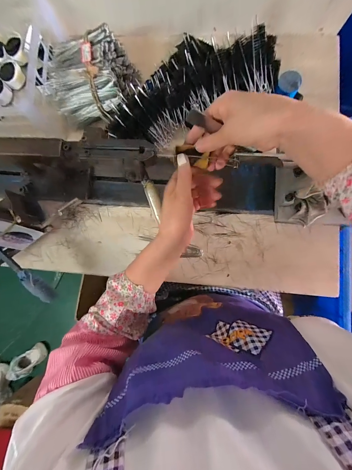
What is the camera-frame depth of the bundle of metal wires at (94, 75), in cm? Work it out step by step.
Edges: (66, 41), (109, 122)
Actual size across the line of sight ≈ 20.1 cm
Size in the image = √((109 − 66)² + (122 − 41)²) = 92 px
Focal length ≈ 190 px
Depth = focal length × actual size ÷ size in the image = 190 × 20.1 ÷ 92 = 41.5 cm
